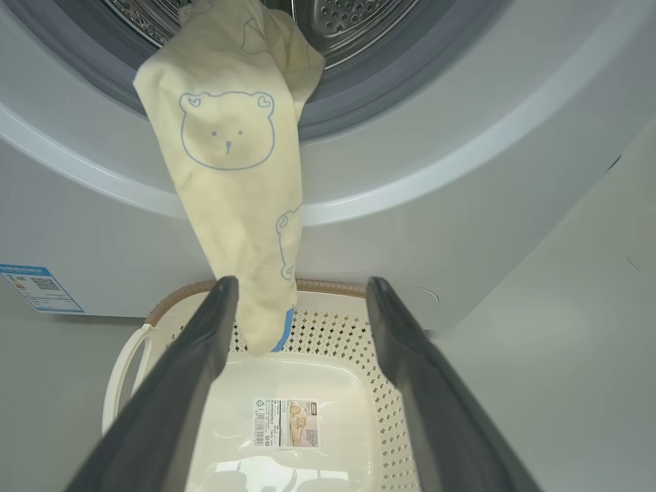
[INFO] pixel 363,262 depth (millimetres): 365
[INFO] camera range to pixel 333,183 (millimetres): 299
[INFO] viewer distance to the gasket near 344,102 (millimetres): 242
